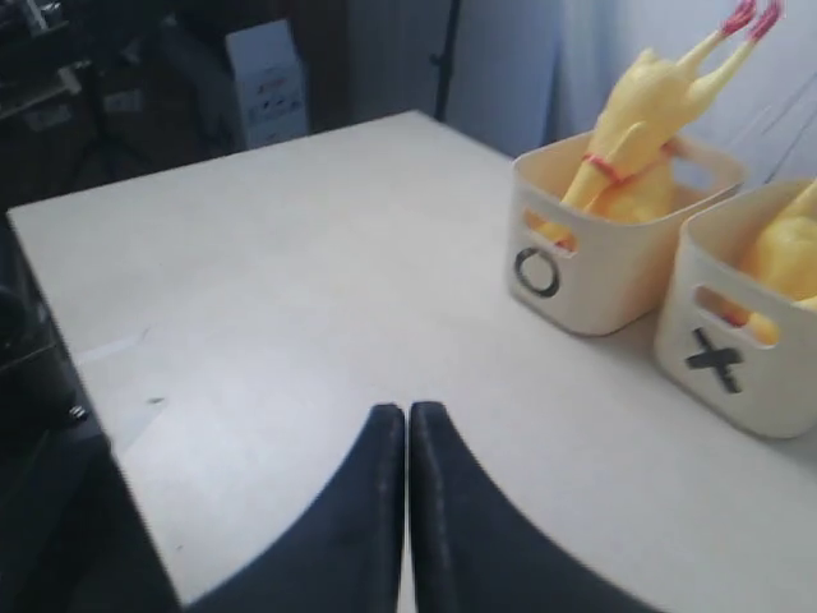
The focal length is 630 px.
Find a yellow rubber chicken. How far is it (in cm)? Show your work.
Pixel: (622, 184)
Edge pixels: (623, 74), (699, 116)
Size in the image = √((699 - 623)² + (116 - 74)²) = 87 px
Real size ≈ 9.1 cm
Distance = focal length · real size / size in the image = 630 · 9.1 / 87 = 65.9 cm
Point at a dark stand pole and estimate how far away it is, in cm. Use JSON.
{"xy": [443, 63], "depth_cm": 128.8}
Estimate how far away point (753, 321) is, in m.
0.569
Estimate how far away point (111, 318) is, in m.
0.685
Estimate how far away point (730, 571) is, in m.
0.463
